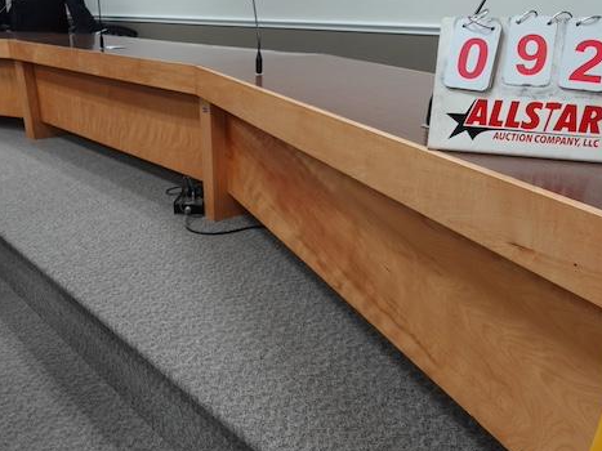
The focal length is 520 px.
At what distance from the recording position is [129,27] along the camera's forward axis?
4.77 meters

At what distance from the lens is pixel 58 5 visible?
4.14 meters

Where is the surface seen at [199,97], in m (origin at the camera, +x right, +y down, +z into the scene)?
(-0.35, -0.44, 1.73)

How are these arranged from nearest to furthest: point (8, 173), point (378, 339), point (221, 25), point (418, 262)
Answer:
point (418, 262) → point (378, 339) → point (8, 173) → point (221, 25)

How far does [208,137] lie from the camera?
170cm

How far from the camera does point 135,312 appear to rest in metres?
1.31

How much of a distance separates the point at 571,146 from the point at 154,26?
4.50 metres

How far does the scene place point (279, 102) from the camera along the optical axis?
3.91 ft

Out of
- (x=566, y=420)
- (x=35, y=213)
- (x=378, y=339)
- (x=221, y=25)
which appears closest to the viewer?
(x=566, y=420)

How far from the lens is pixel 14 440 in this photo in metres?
1.25

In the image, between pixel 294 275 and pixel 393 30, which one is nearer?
pixel 294 275

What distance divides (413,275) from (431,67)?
6.95 feet

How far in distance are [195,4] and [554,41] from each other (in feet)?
12.7

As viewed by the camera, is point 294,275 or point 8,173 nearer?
point 294,275

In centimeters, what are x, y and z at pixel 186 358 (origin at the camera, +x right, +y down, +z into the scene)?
(-25, 29, 116)

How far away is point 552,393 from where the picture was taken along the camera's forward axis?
2.51ft

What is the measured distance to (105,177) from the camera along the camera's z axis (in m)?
2.29

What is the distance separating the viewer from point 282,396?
3.49 ft

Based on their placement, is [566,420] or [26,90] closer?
[566,420]

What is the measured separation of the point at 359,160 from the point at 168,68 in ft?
3.50

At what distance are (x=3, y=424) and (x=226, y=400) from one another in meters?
0.66

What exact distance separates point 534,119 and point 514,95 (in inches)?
1.6

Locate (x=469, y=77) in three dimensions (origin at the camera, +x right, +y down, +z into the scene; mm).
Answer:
(235, -209, 742)
